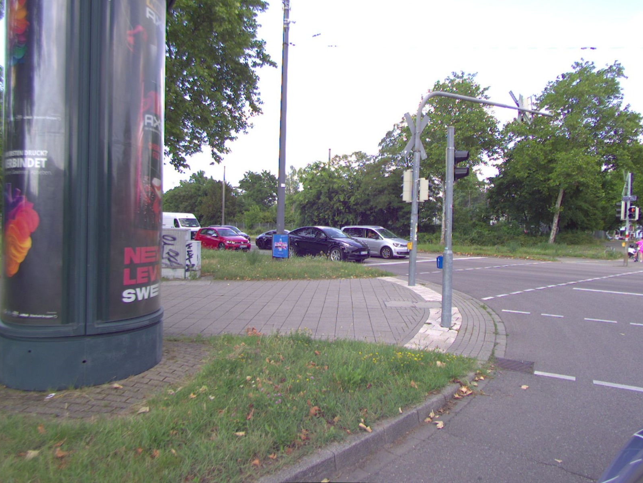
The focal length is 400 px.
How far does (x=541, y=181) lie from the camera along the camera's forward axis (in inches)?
1266

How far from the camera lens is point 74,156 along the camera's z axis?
3.70 m

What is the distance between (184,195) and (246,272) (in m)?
68.5

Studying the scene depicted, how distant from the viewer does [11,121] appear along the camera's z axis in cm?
376

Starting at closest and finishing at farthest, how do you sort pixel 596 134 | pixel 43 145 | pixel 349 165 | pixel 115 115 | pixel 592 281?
pixel 43 145 < pixel 115 115 < pixel 592 281 < pixel 596 134 < pixel 349 165

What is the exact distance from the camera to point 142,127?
4086 mm

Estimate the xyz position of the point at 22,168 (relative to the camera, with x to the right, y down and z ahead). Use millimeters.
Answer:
(-2742, -645, 3693)

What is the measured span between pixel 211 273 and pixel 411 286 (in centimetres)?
624

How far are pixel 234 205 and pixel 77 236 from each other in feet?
232

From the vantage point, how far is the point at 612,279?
12.9 metres

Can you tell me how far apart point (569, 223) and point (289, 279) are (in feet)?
143

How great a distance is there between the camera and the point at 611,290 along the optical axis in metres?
10.6

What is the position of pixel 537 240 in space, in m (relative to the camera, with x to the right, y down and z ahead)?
(20.23, -0.08, 37.07)

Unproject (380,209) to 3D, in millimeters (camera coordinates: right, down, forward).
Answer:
(6672, -3442, 44699)

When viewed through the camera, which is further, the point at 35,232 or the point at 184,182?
the point at 184,182

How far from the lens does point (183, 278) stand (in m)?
11.6

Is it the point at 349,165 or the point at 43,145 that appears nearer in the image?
the point at 43,145

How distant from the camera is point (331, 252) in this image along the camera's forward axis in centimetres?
1768

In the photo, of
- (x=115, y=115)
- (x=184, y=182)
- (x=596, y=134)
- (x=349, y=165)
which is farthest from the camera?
(x=184, y=182)

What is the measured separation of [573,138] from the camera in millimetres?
32505

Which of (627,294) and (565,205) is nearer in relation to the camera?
(627,294)

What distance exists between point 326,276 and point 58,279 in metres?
9.14

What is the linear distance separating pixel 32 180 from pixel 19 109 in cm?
63
